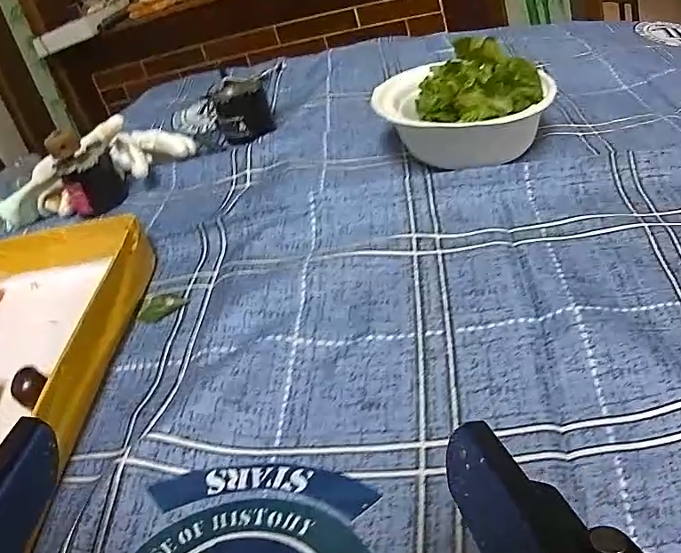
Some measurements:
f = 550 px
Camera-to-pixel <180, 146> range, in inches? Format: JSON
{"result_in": 19.7}
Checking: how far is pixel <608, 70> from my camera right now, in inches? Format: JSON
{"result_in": 19.6}
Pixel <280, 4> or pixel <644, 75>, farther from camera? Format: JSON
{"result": "pixel <280, 4>"}
